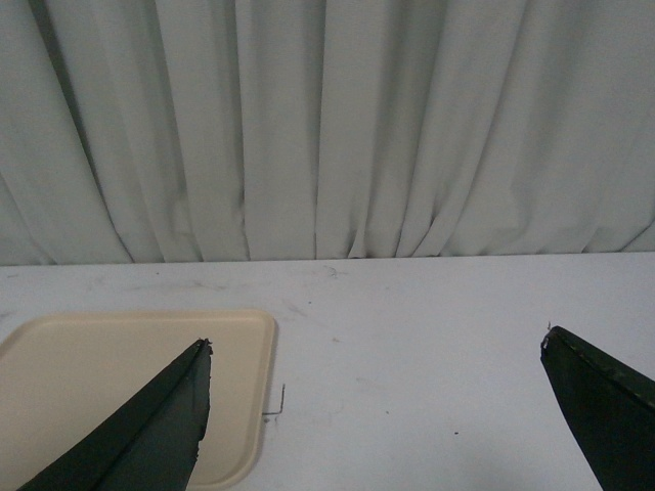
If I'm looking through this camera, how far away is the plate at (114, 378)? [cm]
42.2cm

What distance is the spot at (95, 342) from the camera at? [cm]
46.8cm

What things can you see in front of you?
A beige tray, a white tabletop, a pale curtain and two dark gripper fingers.

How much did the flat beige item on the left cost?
I can't tell its price from a photo.

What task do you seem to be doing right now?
Unclear; my gripper is open and empty over a table.

